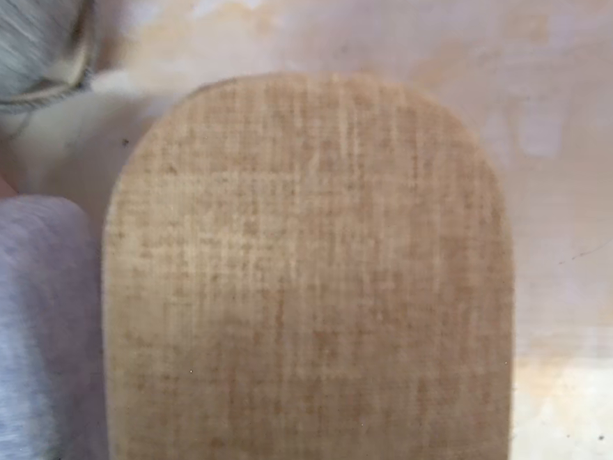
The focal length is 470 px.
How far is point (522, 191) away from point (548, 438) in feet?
0.253

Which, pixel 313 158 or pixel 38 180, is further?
pixel 38 180

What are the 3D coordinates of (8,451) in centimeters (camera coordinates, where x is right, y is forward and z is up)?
(-5.8, 9.0, -4.1)

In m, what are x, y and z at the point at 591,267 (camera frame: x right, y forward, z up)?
(0.089, 0.144, -0.011)

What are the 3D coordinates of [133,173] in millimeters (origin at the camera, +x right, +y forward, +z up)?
(-25, 69, 7)

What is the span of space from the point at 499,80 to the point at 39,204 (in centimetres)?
12.5

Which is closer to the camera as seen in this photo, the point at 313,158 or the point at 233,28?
the point at 313,158

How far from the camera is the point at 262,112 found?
0.069 meters

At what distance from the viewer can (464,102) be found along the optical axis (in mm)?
139

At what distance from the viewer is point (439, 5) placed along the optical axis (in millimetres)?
137

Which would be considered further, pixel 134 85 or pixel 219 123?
pixel 134 85

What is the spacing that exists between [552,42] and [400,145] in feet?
0.313

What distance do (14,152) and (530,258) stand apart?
0.157 meters

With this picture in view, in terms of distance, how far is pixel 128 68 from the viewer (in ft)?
0.453

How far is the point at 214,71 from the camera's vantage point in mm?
138

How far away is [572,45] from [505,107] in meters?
0.025

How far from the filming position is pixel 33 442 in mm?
91

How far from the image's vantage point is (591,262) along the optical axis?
143mm

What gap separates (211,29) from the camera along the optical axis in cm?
13.7

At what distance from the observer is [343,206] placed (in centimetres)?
7.0
